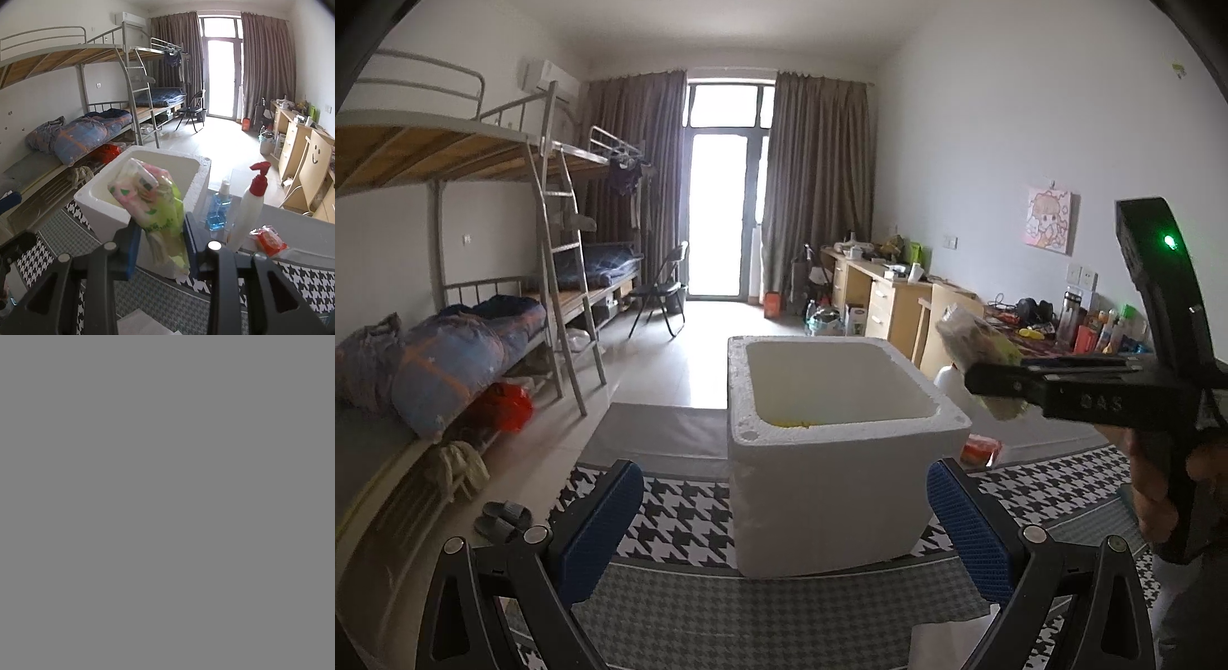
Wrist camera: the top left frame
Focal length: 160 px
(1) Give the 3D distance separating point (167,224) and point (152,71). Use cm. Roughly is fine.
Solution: Close to 416 cm.
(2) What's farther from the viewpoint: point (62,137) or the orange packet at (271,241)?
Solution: I'd go with point (62,137).
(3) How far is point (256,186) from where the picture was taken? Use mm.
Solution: Its depth is about 208 mm.
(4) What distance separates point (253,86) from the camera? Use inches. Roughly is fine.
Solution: I'd say 103 in.
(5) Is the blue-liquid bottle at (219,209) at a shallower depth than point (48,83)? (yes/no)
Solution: yes
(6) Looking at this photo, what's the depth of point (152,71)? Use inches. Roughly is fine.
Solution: Maybe 135 in.
